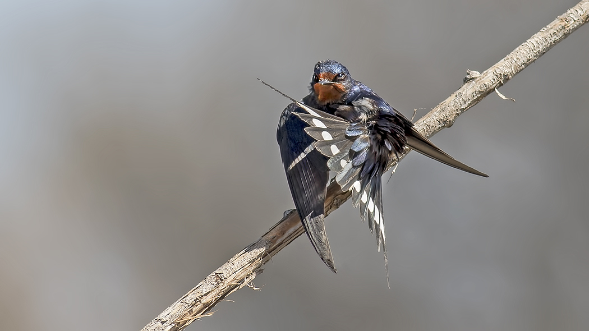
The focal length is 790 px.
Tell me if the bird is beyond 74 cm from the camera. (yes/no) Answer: no
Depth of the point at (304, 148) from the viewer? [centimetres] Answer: 53 cm
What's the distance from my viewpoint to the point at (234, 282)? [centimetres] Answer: 49 cm
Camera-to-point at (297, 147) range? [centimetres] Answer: 53 cm
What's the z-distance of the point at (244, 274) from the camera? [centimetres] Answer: 49 cm
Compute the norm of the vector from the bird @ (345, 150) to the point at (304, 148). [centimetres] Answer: 5 cm
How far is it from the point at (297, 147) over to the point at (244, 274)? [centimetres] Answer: 10 cm
